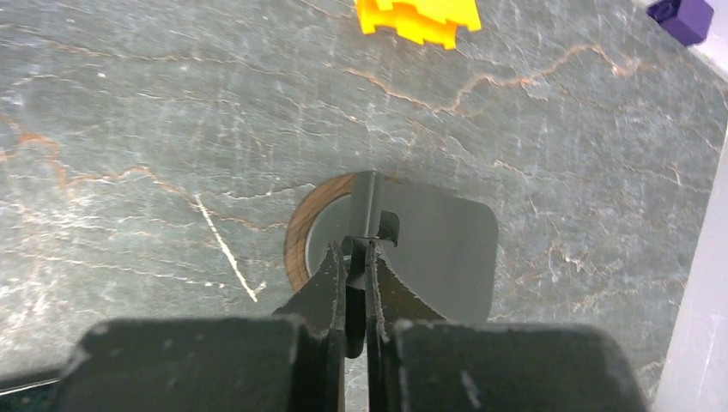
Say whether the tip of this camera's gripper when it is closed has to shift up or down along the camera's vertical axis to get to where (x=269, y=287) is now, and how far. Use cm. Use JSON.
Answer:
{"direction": "down", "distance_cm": 3.0}

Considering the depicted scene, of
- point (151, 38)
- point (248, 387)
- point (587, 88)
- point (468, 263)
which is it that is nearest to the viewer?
point (248, 387)

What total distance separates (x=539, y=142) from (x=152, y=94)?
0.259 metres

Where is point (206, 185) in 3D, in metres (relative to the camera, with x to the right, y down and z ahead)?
(-0.086, -0.012, 0.205)

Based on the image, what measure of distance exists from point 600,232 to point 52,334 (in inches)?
14.42

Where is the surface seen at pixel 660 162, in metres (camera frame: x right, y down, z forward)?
(0.260, -0.039, 0.321)

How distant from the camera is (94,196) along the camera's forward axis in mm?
188

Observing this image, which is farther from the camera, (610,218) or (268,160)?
(610,218)

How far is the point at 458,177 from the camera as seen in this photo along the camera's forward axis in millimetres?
255

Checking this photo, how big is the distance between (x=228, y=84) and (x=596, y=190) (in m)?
0.283

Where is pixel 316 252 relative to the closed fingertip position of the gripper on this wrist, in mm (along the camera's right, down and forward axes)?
(-25, 10, 65)

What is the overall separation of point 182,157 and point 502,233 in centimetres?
21.5

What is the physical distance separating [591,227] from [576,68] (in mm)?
127

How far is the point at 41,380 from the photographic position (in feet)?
0.589

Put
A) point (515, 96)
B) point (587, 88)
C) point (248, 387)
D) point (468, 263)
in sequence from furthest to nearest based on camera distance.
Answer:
point (587, 88) → point (515, 96) → point (468, 263) → point (248, 387)

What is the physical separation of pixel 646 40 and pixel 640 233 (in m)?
0.166

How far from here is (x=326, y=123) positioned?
0.227m

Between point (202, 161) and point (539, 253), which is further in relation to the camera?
point (539, 253)

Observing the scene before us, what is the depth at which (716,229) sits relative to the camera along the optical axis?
34.6 cm

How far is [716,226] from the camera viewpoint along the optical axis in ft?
1.137

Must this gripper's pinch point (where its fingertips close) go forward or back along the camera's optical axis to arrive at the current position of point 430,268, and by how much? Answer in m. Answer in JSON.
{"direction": "forward", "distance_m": 0.084}

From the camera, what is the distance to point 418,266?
0.756 ft

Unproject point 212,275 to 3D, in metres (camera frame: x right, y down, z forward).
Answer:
(-0.083, 0.038, 0.205)

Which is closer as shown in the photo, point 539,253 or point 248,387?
point 248,387

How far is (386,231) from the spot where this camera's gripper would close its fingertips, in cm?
7.4

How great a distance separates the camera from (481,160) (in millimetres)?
262

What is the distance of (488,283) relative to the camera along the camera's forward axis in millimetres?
256
